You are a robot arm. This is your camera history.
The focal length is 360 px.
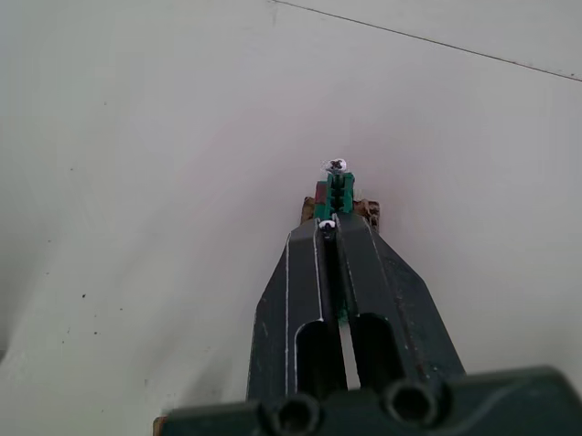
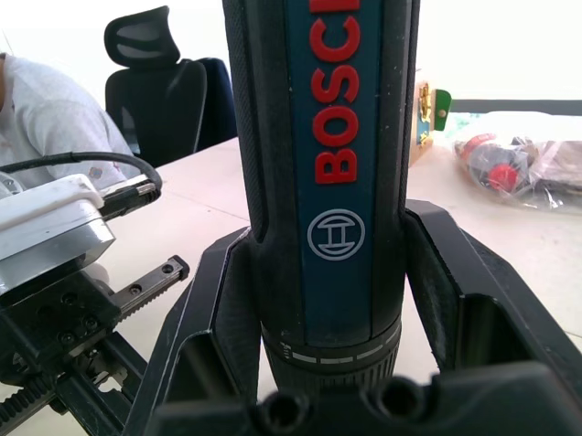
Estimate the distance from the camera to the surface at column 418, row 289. approx. 0.077 metres
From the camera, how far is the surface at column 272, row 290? approx. 0.082 metres
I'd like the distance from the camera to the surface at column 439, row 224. approx. 0.074 metres
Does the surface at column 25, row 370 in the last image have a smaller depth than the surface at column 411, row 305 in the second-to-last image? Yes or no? no
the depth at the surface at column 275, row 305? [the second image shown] approx. 0.083 metres
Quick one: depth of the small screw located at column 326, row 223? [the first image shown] approx. 0.094 metres
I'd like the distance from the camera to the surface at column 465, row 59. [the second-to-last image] approx. 0.157 metres
